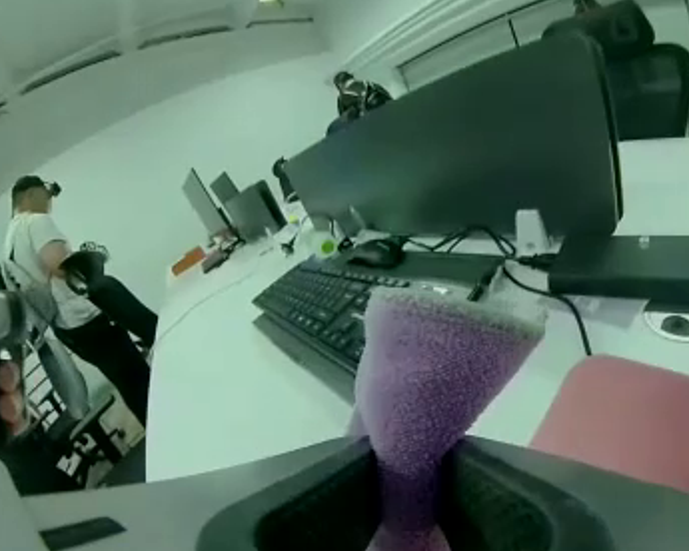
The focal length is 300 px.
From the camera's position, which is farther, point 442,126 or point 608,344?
point 442,126

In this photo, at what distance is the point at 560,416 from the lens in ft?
0.54

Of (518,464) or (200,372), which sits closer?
(518,464)

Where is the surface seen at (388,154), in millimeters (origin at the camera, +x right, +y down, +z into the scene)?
(70, -208, 498)

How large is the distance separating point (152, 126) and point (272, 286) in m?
3.87

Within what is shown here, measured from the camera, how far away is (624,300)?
0.21 meters

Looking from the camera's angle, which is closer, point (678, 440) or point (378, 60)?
point (678, 440)

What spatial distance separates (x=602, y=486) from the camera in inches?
1.77

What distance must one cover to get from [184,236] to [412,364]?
3941 millimetres

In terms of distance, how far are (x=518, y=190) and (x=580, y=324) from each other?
205mm

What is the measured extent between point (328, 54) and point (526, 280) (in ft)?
17.16

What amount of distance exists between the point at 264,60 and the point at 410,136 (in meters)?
4.55

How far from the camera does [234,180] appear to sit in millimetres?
3737

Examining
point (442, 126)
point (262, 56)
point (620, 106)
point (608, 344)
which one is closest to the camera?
point (608, 344)

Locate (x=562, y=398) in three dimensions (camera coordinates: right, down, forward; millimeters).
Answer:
(155, 91, 173)

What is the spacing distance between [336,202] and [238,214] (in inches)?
41.12

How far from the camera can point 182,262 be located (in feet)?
6.87

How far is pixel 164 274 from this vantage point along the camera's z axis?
340.0cm

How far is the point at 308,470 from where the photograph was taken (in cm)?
7.4

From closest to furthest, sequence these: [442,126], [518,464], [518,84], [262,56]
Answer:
[518,464]
[518,84]
[442,126]
[262,56]

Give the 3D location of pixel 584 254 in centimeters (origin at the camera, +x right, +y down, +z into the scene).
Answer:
(25.9, -2.6, 26.4)

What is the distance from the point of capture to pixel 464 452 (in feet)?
0.25

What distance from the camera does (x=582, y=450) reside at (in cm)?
13.6
